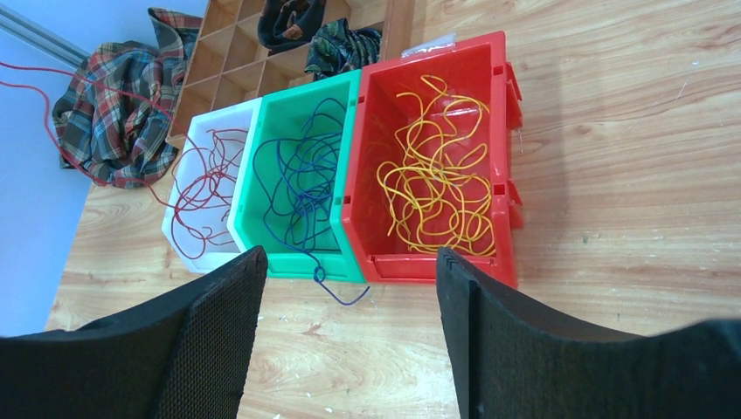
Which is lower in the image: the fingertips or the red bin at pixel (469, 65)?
In the image, the fingertips appear lower than the red bin at pixel (469, 65).
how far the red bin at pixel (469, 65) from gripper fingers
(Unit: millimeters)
209 millimeters away.
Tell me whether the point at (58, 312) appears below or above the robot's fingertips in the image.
The point at (58, 312) appears below the robot's fingertips in the image.
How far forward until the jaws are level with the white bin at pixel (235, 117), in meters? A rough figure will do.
Around 0.26 meters forward.
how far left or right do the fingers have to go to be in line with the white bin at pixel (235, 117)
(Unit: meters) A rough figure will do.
0.14 meters left, more or less.
